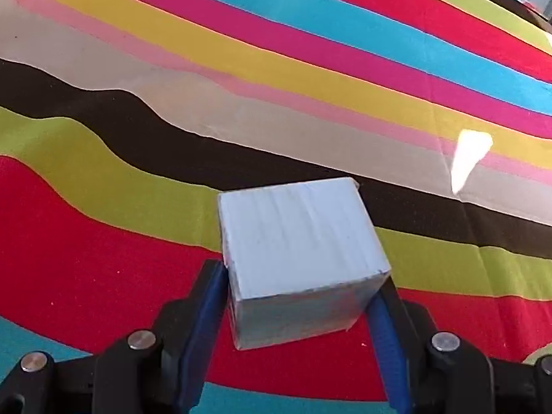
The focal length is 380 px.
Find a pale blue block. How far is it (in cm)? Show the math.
Location: (300, 261)
Edge pixels: (229, 271), (383, 250)
Size in the image = sqrt((383 - 229)^2 + (271 - 250)^2) = 155 px
Real size: about 3.9 cm
Depth = focal length * real size / size in the image = 380 * 3.9 / 155 = 9.6 cm
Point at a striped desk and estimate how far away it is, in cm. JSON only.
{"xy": [45, 169], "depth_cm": 15.0}
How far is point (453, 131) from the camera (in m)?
0.34
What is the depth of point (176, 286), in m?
0.16
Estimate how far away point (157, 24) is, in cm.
28.6
